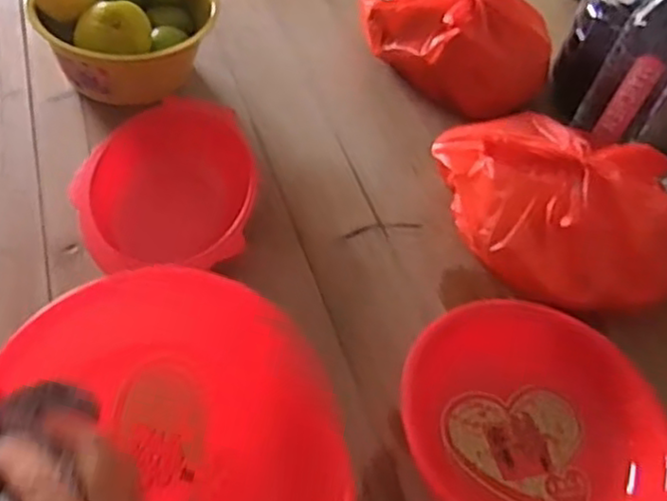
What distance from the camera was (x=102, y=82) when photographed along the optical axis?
651mm

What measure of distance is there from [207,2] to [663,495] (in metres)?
0.578

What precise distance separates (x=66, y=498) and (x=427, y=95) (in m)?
0.585

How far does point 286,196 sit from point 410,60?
8.27 inches

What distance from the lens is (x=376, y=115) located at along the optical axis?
0.739 metres

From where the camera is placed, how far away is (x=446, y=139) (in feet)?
2.267

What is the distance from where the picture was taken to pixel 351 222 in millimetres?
656

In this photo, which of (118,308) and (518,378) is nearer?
(118,308)

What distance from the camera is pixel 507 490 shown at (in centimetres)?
51.9

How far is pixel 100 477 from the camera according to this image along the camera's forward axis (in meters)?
0.310

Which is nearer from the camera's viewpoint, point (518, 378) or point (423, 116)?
point (518, 378)

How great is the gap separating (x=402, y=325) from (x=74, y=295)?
0.308 meters

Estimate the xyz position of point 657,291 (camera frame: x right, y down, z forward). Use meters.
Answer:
(0.265, 0.032, 0.621)

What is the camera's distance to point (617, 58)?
2.209 feet

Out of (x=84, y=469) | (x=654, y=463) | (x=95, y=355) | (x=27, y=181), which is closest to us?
(x=84, y=469)

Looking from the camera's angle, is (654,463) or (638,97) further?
(638,97)

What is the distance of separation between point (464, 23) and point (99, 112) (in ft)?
1.244

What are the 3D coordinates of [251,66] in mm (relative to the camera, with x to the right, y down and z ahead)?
(-91, -204, 767)

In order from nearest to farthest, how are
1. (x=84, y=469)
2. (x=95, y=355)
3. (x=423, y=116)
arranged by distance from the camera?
(x=84, y=469), (x=95, y=355), (x=423, y=116)

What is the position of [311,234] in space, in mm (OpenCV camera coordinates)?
(-21, -15, 643)

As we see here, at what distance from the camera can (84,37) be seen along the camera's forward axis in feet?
2.057

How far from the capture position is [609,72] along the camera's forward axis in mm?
685

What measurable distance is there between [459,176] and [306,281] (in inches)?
6.73
